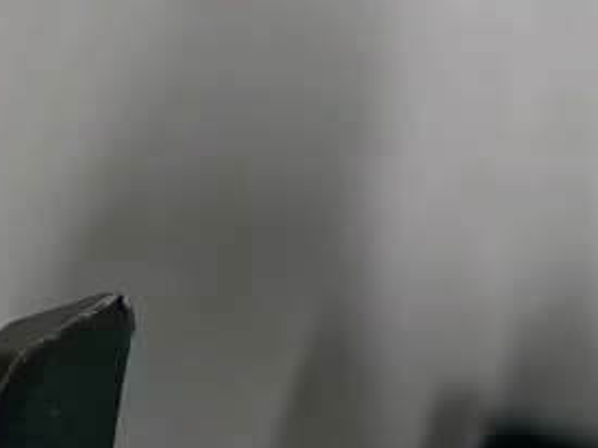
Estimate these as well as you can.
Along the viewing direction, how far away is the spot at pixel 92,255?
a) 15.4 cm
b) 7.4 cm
a) 15.4 cm
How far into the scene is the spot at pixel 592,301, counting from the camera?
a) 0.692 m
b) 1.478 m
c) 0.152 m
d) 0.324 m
c) 0.152 m
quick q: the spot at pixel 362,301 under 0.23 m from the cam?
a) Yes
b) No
a) Yes
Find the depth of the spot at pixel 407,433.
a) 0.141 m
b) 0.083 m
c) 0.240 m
a) 0.141 m
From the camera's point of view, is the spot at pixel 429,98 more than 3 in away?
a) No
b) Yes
b) Yes
